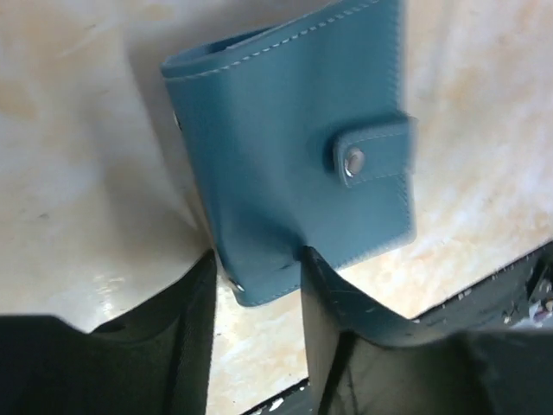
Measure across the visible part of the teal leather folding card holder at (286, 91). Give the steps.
Physical size ≈ 7.8 cm
Edge pixels: (197, 184), (411, 118)
Size in pixels = sqrt((411 - 197)^2 + (184 - 118)^2) = 224 px
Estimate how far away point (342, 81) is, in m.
0.11
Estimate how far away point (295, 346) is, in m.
0.22
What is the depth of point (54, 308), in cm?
12.5
